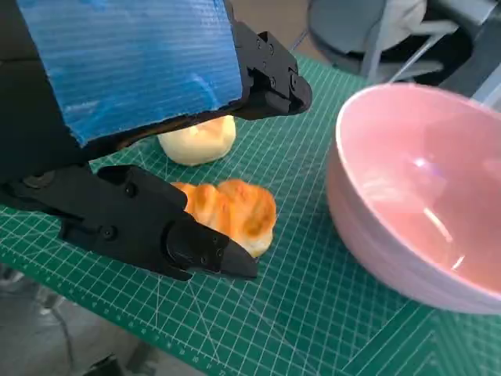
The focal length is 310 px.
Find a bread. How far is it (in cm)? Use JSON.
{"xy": [204, 142], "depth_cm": 27.3}
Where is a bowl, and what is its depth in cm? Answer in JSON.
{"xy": [415, 164], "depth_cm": 28.5}
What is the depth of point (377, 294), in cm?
24.2
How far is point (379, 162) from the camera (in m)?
0.283
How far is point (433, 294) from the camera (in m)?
0.175
